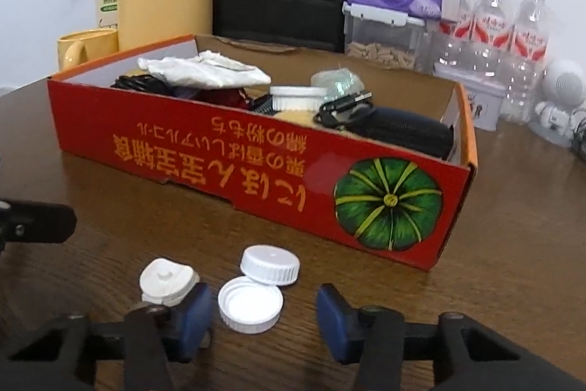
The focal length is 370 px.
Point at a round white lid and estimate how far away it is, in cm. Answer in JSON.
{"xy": [270, 266], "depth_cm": 18.0}
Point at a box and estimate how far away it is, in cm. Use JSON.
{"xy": [392, 202], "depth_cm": 19.1}
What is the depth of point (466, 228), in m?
0.245
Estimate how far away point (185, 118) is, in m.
0.223
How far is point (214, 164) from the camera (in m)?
0.232
